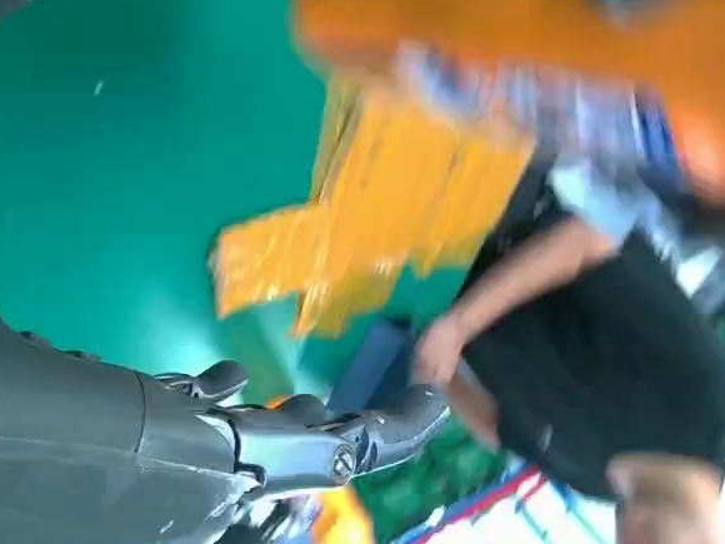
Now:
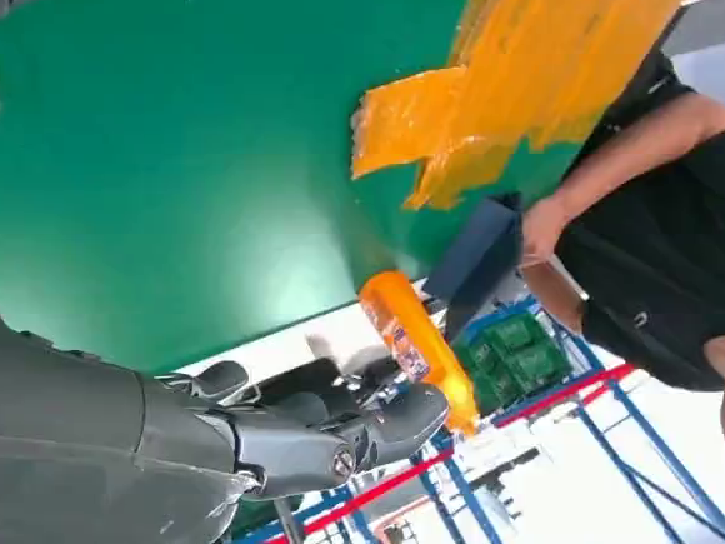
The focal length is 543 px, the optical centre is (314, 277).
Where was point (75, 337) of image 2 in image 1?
out of view
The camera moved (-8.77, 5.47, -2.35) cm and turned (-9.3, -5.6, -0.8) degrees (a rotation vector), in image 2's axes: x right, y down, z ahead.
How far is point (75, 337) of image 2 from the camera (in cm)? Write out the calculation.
Same point in image 1: out of view, so can't triangulate
Estimated depth ≈ 64.7 cm
